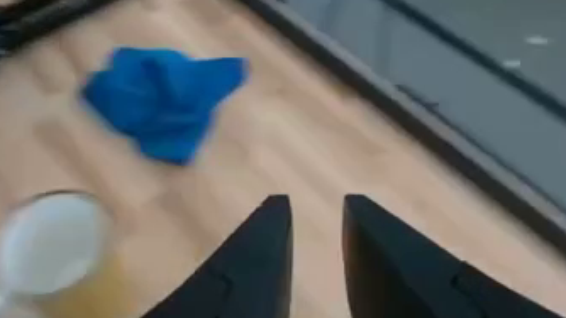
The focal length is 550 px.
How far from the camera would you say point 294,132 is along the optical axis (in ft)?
2.101

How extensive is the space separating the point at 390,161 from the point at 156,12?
15.11 inches

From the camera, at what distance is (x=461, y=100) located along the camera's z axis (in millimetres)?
1888

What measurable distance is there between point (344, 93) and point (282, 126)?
93 mm

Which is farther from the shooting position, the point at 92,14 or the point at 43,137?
the point at 92,14

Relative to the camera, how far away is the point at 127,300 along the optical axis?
0.525 meters

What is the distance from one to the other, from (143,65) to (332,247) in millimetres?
293

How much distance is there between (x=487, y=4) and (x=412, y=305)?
2.277m

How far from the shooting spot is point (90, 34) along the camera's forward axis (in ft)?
2.375

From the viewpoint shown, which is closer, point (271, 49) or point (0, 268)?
point (0, 268)

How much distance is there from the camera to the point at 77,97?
661mm

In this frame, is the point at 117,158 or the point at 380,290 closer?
the point at 380,290

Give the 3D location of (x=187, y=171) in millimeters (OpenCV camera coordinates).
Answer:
(-105, 13, 606)

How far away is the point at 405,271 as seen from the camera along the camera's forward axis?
0.075 metres

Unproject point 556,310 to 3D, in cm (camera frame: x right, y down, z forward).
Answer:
(25.9, 14.3, 53.3)

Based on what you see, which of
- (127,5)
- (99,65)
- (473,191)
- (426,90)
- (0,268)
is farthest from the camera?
(426,90)

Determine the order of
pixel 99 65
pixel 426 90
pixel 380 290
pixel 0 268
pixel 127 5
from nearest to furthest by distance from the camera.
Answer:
pixel 380 290
pixel 0 268
pixel 99 65
pixel 127 5
pixel 426 90

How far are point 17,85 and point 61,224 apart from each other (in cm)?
30.3

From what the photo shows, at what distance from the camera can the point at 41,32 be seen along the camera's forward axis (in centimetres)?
71.8

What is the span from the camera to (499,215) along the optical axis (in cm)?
58.9

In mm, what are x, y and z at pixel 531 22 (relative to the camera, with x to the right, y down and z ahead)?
(948, -522, 2073)

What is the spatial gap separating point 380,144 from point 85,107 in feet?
1.156

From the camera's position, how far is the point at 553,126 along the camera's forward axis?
1832 mm
